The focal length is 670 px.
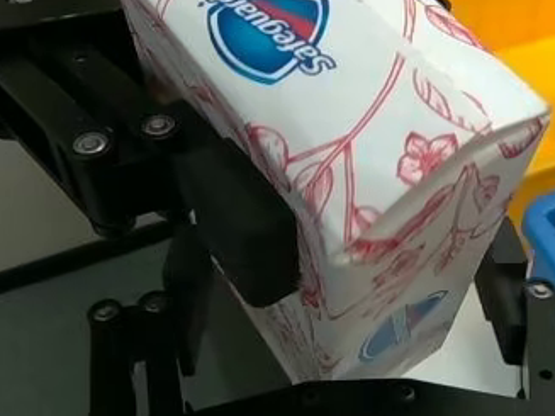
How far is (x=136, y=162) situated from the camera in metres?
0.114

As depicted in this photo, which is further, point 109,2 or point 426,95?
point 109,2

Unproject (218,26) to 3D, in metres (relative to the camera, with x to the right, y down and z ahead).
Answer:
(-0.009, -0.028, 0.103)

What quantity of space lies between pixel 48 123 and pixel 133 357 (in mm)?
55

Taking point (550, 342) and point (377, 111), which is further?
point (550, 342)

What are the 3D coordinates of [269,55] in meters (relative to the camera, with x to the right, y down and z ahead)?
(-0.001, -0.023, 0.099)

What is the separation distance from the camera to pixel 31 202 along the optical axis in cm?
123.9

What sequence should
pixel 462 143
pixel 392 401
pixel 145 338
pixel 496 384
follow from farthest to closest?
pixel 496 384 → pixel 145 338 → pixel 392 401 → pixel 462 143

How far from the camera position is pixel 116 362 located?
14.5 centimetres

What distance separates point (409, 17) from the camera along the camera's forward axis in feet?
0.327

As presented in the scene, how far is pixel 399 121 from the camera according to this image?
9.1cm

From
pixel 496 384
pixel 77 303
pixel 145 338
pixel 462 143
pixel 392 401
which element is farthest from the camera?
pixel 77 303

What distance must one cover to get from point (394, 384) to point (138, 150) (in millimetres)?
62

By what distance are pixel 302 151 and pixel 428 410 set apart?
5.6cm

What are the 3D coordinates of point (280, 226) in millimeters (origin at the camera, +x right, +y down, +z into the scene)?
(1, 3, 98)

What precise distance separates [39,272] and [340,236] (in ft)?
4.551

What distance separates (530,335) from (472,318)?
184 millimetres

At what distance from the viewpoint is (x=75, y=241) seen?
1.358 meters

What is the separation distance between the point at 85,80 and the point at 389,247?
0.209ft

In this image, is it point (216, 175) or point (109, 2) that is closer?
point (216, 175)

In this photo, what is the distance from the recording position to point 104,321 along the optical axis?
0.152m

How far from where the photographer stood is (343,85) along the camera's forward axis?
95 mm

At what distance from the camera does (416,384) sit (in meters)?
0.123
